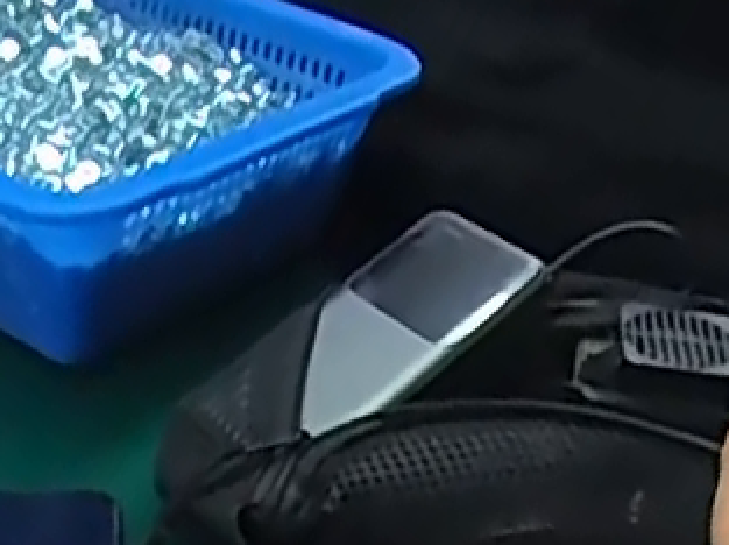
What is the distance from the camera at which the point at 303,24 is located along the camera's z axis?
0.632 m

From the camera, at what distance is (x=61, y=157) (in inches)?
21.04

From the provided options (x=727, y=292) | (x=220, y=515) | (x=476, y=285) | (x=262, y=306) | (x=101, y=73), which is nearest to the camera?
(x=220, y=515)

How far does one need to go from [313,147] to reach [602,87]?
0.581 feet

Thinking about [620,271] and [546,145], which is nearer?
[620,271]

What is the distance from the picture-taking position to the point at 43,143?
544mm

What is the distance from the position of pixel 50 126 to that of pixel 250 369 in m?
0.171

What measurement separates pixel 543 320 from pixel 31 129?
0.733 feet

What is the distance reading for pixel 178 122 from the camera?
572 mm

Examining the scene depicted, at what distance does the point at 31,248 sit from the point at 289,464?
140mm

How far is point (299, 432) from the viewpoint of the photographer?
417mm

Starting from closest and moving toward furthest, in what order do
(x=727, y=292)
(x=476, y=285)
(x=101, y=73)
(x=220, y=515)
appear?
(x=220, y=515), (x=476, y=285), (x=727, y=292), (x=101, y=73)

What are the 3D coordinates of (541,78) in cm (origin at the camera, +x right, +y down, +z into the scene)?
(8.8, -9.7, 68.5)

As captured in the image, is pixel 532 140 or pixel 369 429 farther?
pixel 532 140

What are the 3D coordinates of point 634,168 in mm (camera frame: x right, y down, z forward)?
(118, -46, 606)

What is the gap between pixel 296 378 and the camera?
1.448 ft

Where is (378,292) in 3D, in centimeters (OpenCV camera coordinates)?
(0.5, 0.7, 47.5)

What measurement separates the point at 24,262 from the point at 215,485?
0.136 metres

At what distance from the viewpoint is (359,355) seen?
45.2cm

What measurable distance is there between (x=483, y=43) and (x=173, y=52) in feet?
0.591

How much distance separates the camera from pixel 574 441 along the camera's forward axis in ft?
1.404

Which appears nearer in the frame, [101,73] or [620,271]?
[620,271]

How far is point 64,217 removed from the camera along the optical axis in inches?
18.52
